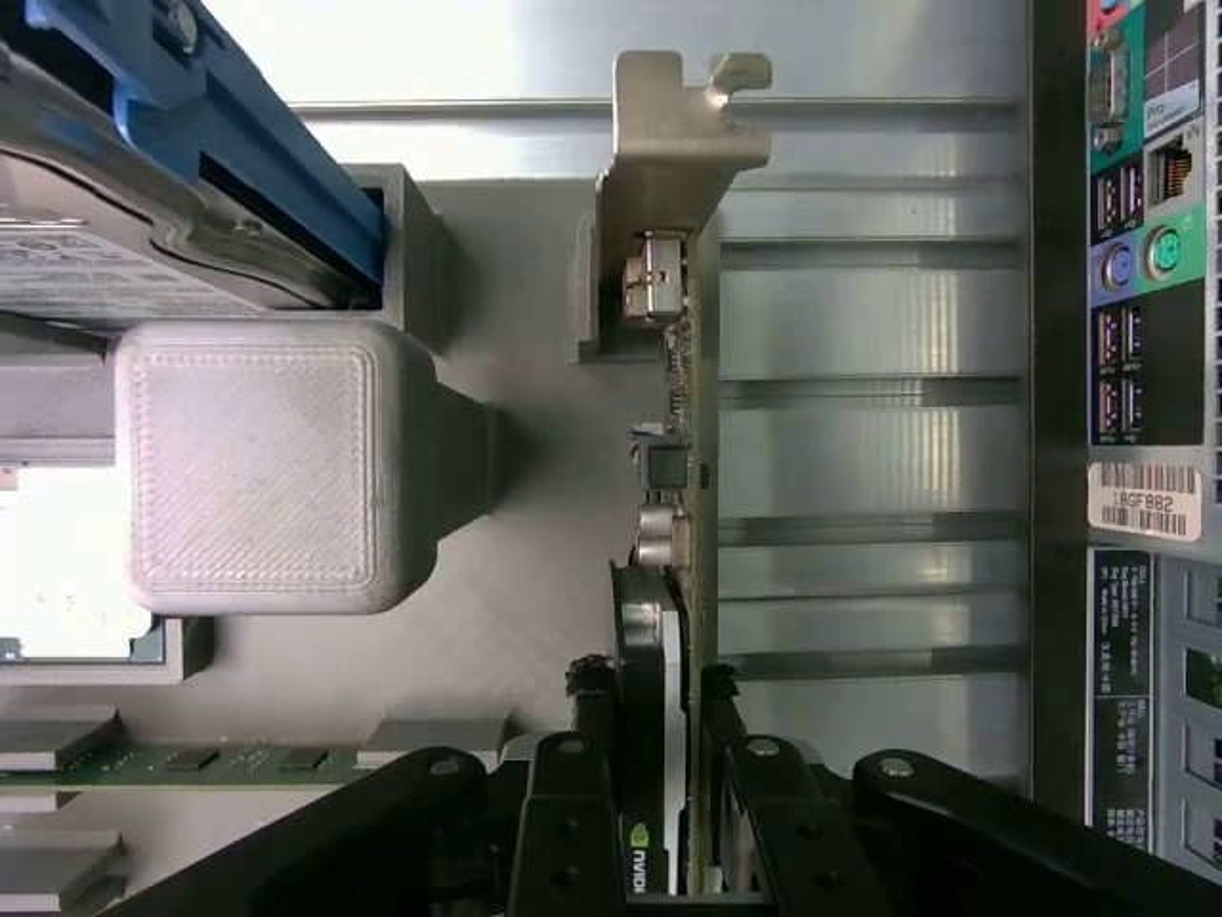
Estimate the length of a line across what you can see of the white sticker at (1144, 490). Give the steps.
True size ≈ 1.8 cm
Endpoints: (1142, 535), (1146, 463)
Apparent size = √((1146 − 1142)² + (535 − 463)²) = 72 px
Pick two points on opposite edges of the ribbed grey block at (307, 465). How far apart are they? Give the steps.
True size ≈ 2.8 cm
Endpoints: (307, 319), (307, 614)
Apparent size = 614 − 319 = 295 px
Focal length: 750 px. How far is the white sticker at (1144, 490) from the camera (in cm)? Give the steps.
Depth = focal length × true size ÷ apparent size = 750 × 1.8 ÷ 72 = 18.8 cm
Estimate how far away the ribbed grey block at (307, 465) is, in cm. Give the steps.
Depth = focal length × true size ÷ apparent size = 750 × 2.8 ÷ 295 = 7.1 cm
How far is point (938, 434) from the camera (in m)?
0.22
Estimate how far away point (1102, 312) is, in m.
0.20
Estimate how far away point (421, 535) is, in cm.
7.7
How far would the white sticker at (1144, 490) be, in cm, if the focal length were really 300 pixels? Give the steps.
Depth = focal length × true size ÷ apparent size = 300 × 1.8 ÷ 72 = 7.5 cm
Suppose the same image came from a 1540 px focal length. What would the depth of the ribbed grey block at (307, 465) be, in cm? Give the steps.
Depth = focal length × true size ÷ apparent size = 1540 × 2.8 ÷ 295 = 14.6 cm
